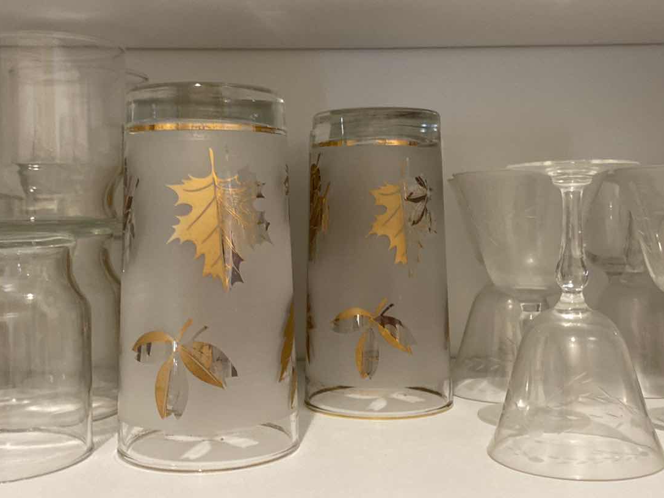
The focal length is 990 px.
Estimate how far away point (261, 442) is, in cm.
35.9
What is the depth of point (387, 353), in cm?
42.4
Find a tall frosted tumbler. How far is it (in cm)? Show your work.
Location: (207, 280)
Edge pixels: (203, 83), (207, 470)
Size in the image = √((207 − 203)² + (470 − 83)²) = 387 px
Physical size ≈ 13.8 cm
Depth = focal length × physical size ÷ size in the image = 990 × 13.8 ÷ 387 = 35.3 cm
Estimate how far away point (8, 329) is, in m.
0.391
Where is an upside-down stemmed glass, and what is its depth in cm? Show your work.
Location: (576, 371)
Edge pixels: (569, 160), (578, 479)
Size in the image = √((578 − 569)² + (479 − 160)²) = 319 px
Physical size ≈ 11.7 cm
Depth = focal length × physical size ÷ size in the image = 990 × 11.7 ÷ 319 = 36.3 cm
